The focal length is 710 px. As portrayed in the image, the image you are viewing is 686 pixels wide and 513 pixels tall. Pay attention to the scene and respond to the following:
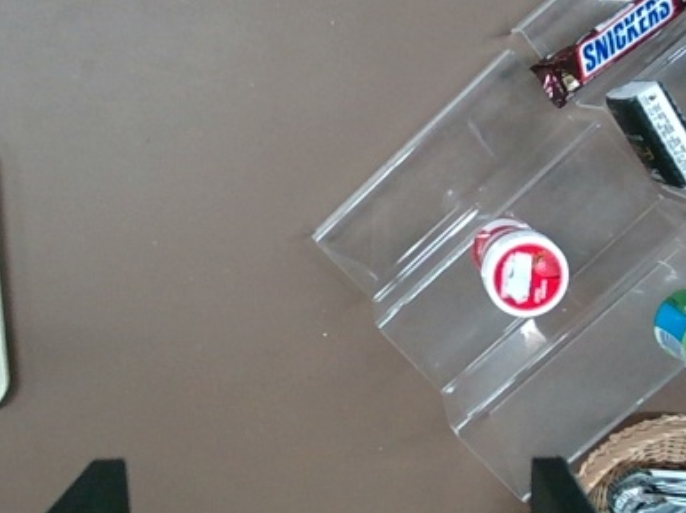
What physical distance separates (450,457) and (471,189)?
0.25 metres

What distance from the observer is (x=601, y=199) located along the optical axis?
597 mm

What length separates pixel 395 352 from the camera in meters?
0.64

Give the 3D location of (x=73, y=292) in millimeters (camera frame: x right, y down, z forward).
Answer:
(-239, 31, 646)

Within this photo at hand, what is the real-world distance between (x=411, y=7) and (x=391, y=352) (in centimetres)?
30.1

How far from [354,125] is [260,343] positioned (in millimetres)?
213

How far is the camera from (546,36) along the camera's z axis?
566mm

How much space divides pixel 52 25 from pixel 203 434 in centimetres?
38.2

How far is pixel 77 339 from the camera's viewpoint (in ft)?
2.15

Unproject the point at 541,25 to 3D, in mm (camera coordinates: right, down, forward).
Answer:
(163, -190, 564)

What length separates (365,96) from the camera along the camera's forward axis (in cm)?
59.4

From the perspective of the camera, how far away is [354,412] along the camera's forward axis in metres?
0.65

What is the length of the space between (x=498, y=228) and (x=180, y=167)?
0.30 meters

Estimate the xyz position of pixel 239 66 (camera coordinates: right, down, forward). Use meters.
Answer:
(-0.088, -0.161, 0.595)

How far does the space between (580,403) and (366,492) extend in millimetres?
231

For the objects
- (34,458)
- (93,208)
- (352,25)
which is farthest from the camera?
(34,458)

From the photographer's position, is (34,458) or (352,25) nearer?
(352,25)

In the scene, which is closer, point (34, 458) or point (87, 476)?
point (87, 476)

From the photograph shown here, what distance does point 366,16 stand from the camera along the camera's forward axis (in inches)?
22.78

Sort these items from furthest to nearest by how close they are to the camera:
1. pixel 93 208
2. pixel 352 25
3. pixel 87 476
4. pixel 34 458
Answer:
pixel 34 458, pixel 93 208, pixel 352 25, pixel 87 476

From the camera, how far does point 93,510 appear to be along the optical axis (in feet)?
0.41

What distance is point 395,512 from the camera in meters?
0.67
